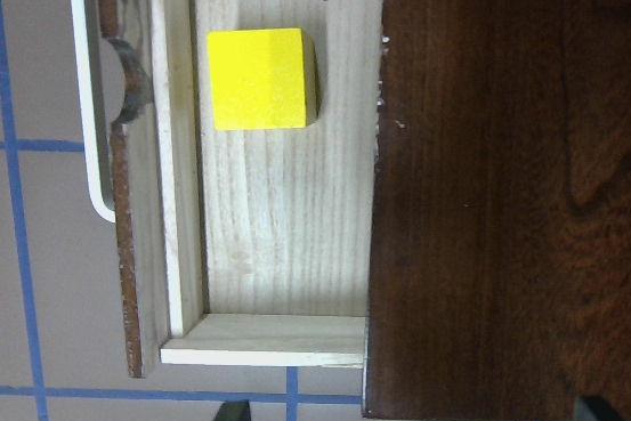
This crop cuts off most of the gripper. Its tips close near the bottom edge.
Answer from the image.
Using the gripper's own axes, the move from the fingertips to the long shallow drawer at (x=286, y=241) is 7 cm to the left, 2 cm up and 19 cm forward.
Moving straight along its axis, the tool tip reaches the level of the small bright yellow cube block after 13 cm.
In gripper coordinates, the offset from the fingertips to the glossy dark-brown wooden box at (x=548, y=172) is 7 cm to the right, 7 cm up and 10 cm forward.
